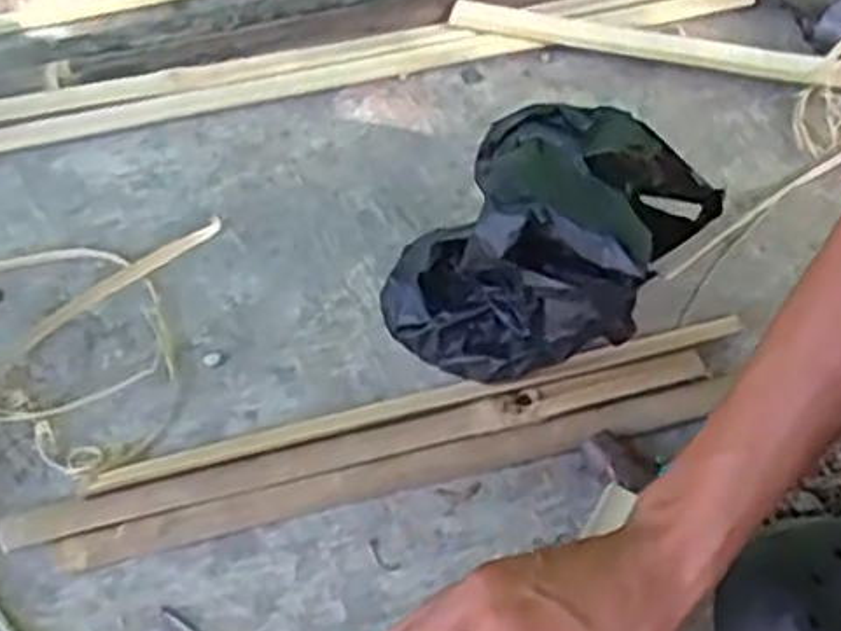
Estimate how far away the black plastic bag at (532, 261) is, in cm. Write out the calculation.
Edges: (640, 120), (456, 376)
Actual size ≈ 19.2 cm
Size in the image = √((640 - 456)² + (376 - 120)²) = 315 px
Focal length ≈ 1070 px
Distance = focal length × actual size / size in the image = 1070 × 19.2 / 315 = 65.2 cm
